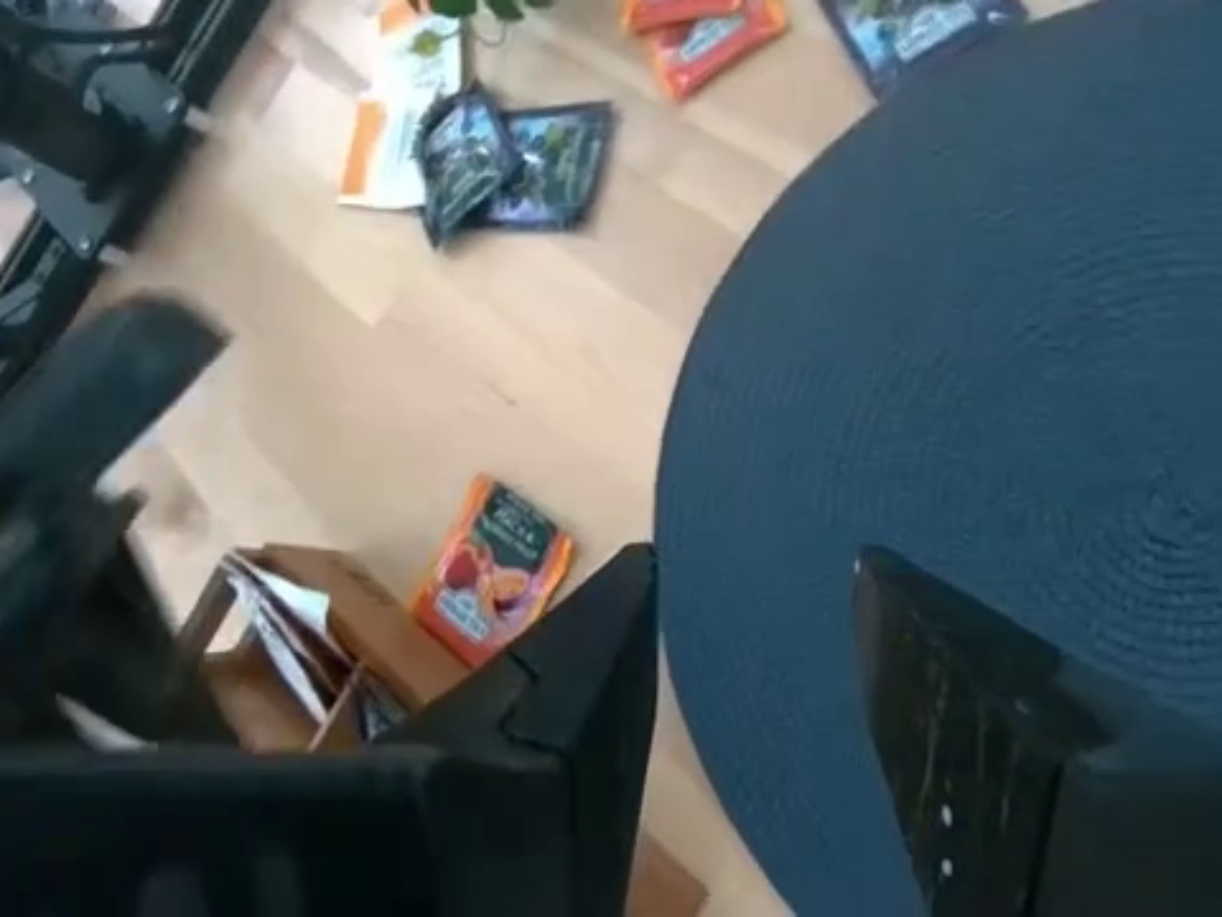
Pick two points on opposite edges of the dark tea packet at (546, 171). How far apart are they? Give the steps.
Actual size: about 6.5 cm
Endpoints: (532, 227), (564, 104)
Size in the image = sqrt((564 - 532)^2 + (227 - 104)^2) = 127 px
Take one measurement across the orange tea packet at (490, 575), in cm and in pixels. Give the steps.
Actual size: about 7.4 cm
Endpoints: (450, 647), (531, 505)
Size in the image = sqrt((531 - 450)^2 + (647 - 505)^2) = 163 px
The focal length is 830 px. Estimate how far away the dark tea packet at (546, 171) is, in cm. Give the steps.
Depth = focal length * actual size / size in the image = 830 * 6.5 / 127 = 42.5 cm
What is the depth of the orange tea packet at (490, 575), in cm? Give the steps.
Depth = focal length * actual size / size in the image = 830 * 7.4 / 163 = 37.7 cm
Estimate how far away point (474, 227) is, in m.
0.423
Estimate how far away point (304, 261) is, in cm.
47.5
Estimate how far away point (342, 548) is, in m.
0.421
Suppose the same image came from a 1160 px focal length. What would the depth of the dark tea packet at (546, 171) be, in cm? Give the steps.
Depth = focal length * actual size / size in the image = 1160 * 6.5 / 127 = 59.4 cm
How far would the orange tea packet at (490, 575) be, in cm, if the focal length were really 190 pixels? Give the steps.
Depth = focal length * actual size / size in the image = 190 * 7.4 / 163 = 8.6 cm
